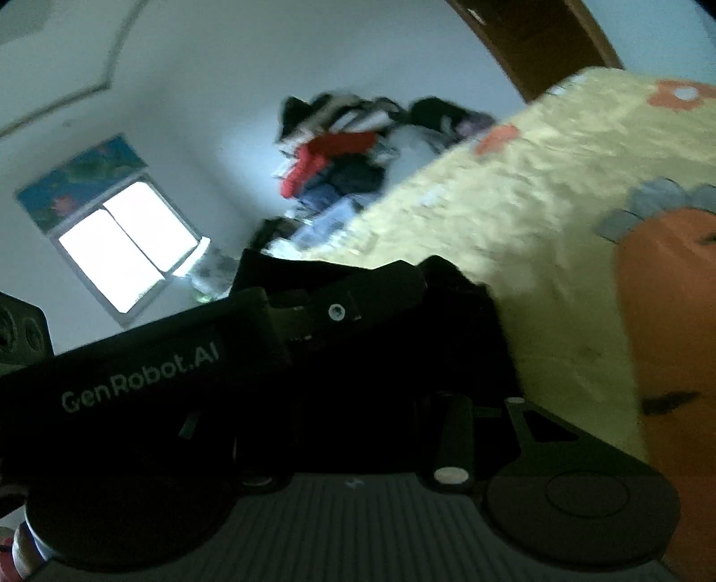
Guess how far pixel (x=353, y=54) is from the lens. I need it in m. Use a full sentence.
The camera sees pixel (x=353, y=54) at a depth of 1.92 m.

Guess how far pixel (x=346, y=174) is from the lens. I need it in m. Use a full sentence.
The camera sees pixel (x=346, y=174) at a depth of 1.84 m.

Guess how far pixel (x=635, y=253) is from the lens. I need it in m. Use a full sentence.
The camera sees pixel (x=635, y=253) at a depth of 0.14 m.

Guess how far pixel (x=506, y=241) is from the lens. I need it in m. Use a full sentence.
The camera sees pixel (x=506, y=241) at a depth of 0.26 m.

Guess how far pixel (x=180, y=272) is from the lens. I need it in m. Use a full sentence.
The camera sees pixel (x=180, y=272) at a depth of 2.40 m.

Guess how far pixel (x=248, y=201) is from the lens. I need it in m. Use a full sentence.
The camera sees pixel (x=248, y=201) at a depth of 3.02 m.

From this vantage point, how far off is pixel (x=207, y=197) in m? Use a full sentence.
The depth of pixel (x=207, y=197) is 2.94 m.

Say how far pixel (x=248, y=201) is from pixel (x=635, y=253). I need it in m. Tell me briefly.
Straight-line distance, pixel (x=248, y=201) to pixel (x=635, y=253): 3.25 m.

